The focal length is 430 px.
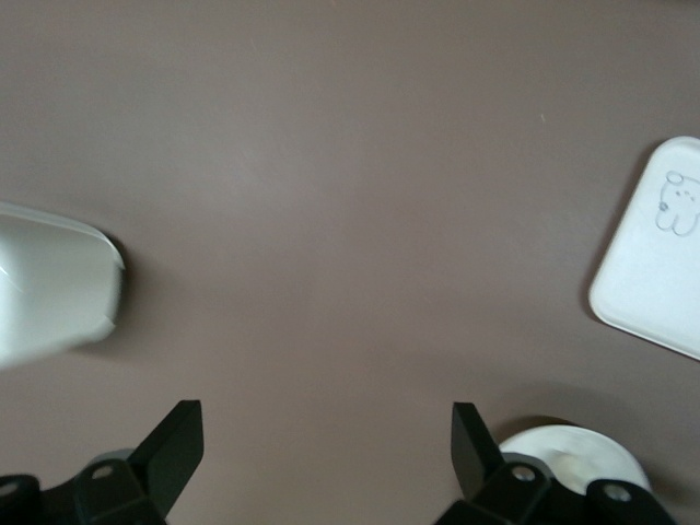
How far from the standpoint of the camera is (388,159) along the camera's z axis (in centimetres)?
49.0

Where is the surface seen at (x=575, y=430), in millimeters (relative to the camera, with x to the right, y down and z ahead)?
(255, 187, 482)

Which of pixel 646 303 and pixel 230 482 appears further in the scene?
pixel 230 482

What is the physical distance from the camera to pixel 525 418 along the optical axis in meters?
0.503

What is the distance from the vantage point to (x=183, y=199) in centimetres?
51.1

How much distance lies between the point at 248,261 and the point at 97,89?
0.277 m

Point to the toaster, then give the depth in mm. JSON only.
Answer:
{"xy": [55, 284], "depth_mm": 422}

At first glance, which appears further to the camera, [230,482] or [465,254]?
[230,482]

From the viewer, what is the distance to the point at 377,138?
0.489 m

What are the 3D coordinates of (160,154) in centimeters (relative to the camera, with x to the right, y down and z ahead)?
(-23.3, -13.6, 50.8)

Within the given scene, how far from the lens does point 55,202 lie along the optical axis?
523mm

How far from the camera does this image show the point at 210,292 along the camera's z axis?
1.700 feet

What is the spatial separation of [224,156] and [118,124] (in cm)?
13.8

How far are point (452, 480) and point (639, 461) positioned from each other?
221 mm

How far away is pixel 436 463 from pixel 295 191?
370 mm

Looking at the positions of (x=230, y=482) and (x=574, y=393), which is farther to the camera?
(x=230, y=482)

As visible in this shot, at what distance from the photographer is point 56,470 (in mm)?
553

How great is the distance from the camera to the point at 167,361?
53.0 centimetres
